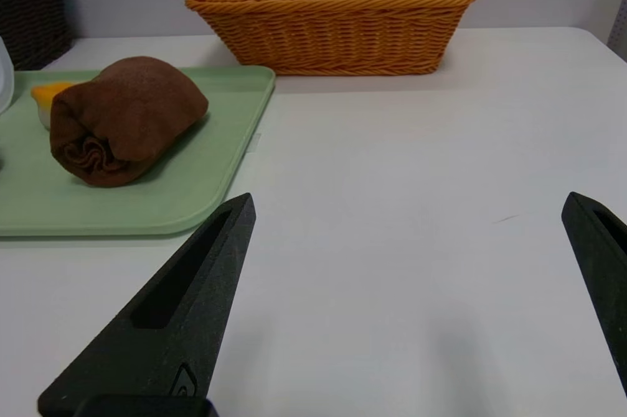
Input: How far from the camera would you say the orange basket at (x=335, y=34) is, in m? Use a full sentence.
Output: Along the camera's viewing axis, the orange basket at (x=335, y=34) is 0.41 m out.
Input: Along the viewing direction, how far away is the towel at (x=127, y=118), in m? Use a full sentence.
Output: The camera sees the towel at (x=127, y=118) at a depth of 0.27 m.
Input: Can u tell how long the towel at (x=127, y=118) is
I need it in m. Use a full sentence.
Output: The overall length of the towel at (x=127, y=118) works out to 0.11 m.
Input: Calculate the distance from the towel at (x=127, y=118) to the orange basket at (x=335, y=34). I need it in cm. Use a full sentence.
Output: Taking depth into account, the towel at (x=127, y=118) and the orange basket at (x=335, y=34) are 22 cm apart.
